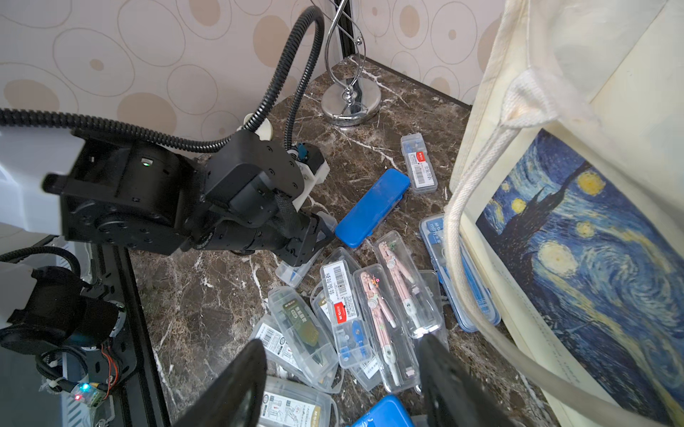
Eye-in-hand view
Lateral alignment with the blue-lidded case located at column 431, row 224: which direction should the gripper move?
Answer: right
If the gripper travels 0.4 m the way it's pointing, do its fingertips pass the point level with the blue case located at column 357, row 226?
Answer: yes
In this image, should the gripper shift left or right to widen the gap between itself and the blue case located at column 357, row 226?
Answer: left
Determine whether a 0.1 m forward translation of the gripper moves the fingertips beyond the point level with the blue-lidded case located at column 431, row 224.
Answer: no
